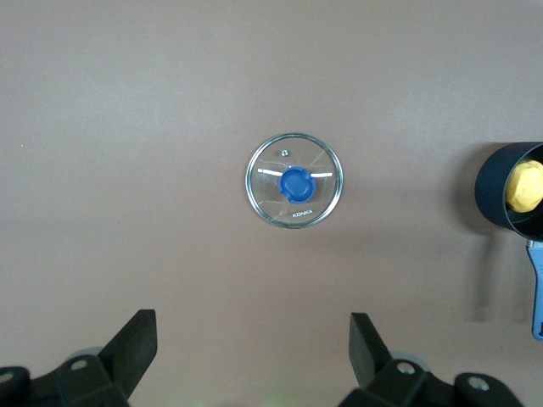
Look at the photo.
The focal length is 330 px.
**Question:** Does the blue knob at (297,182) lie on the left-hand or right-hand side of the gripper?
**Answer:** Right

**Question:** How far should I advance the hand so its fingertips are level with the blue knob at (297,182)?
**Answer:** 398 mm

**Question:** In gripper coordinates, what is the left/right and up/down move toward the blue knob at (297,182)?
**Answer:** 49 mm to the right, then 69 mm up

